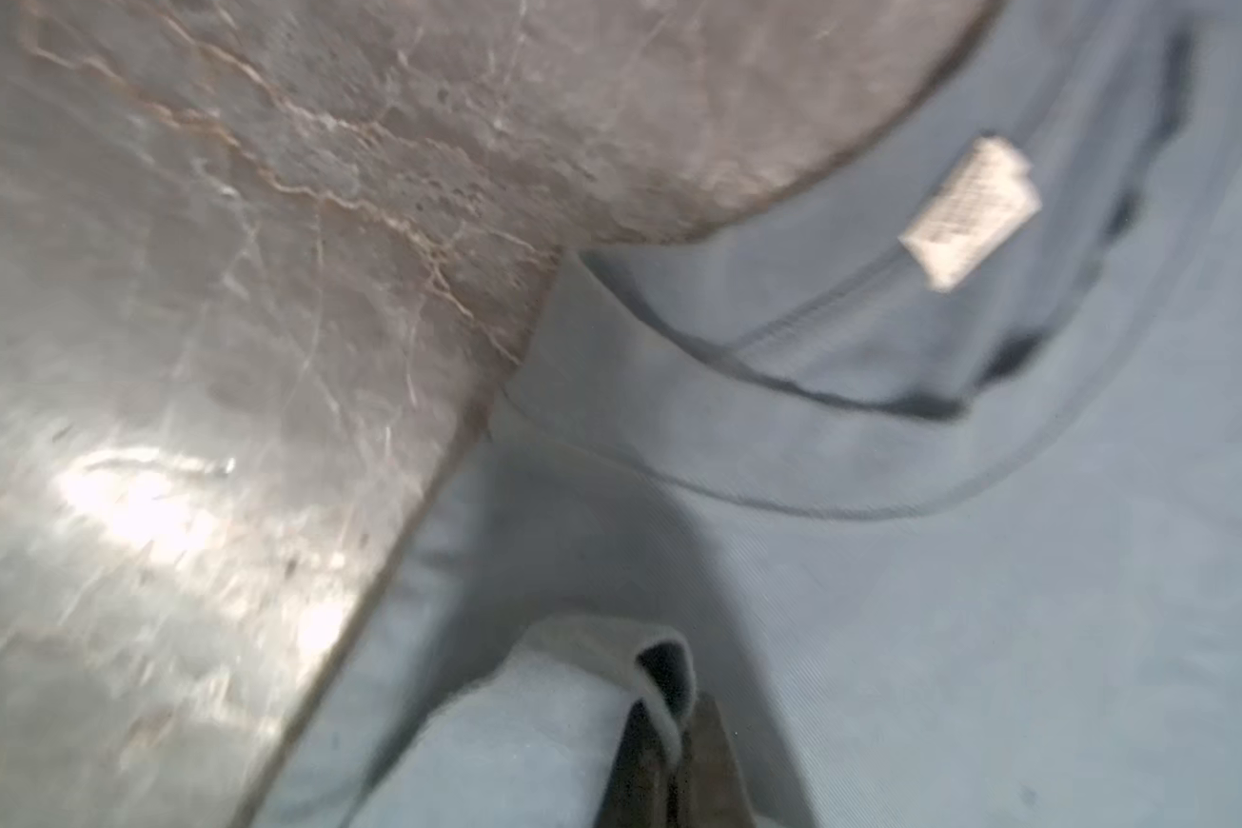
(1) For the neck label to reach the blue-grey t-shirt seen at (1049, 624), which vertical direction in the image does it need to move?
Solution: Down
(2) Which way sideways should the blue-grey t-shirt seen at (1049, 624) move so that it sits halfway across the photo horizontally?
Solution: Left
